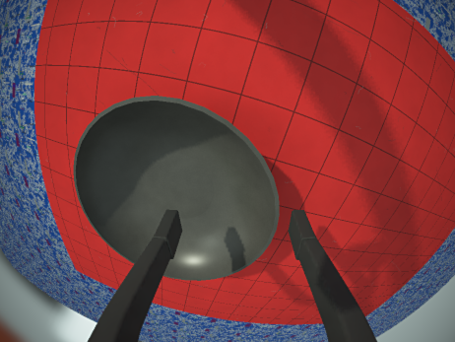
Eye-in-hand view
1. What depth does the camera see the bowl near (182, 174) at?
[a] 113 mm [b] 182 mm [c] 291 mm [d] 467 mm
[b] 182 mm
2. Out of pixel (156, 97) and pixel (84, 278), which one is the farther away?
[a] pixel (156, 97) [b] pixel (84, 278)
[b] pixel (84, 278)
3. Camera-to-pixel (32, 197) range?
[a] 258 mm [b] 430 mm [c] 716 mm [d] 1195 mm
[d] 1195 mm
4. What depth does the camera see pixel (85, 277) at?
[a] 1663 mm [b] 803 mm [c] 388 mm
[a] 1663 mm
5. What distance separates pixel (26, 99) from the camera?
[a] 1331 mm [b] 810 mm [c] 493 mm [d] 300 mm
[b] 810 mm
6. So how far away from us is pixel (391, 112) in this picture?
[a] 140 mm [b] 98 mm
[a] 140 mm
